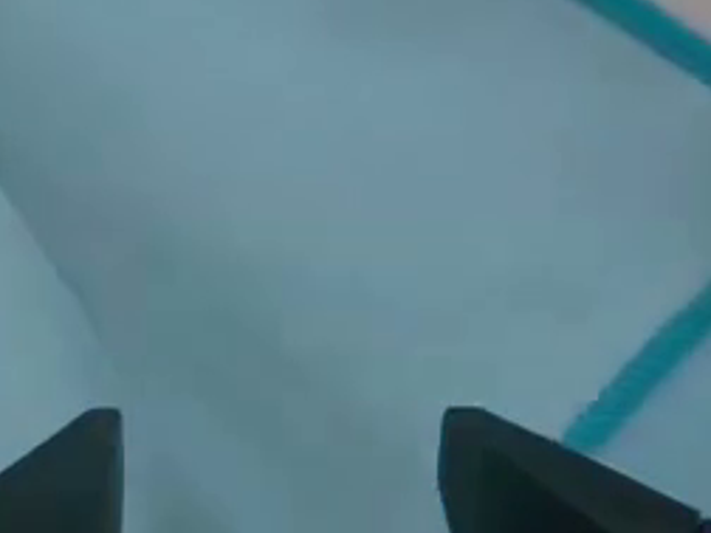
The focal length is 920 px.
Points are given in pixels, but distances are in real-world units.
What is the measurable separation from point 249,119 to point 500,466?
10.5cm

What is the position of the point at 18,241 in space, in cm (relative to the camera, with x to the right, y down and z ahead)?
(-6.9, -0.5, 18.0)

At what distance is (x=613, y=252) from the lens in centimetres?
17.0

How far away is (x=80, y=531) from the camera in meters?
0.078

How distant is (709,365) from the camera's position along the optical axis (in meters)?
0.168

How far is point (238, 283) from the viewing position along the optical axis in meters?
0.175

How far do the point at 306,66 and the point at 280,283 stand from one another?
42 millimetres

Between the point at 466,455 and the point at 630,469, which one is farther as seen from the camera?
the point at 630,469

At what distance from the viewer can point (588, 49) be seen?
17.4cm

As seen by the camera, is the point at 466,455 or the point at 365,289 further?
the point at 365,289

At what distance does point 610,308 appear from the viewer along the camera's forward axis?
17.0cm

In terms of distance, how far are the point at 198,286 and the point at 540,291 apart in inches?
2.47

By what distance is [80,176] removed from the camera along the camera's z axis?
0.589 feet

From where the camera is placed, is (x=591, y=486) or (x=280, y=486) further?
(x=280, y=486)

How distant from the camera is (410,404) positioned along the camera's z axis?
0.561 ft

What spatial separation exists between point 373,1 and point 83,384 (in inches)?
3.68

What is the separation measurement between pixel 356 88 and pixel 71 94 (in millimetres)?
58

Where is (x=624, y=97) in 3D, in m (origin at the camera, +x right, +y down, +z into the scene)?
(0.046, -0.030, 0.172)

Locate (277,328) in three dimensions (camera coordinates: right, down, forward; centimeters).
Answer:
(-1.5, 1.2, 17.4)

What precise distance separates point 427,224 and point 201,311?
0.046 m

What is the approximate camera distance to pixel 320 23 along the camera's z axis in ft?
0.584
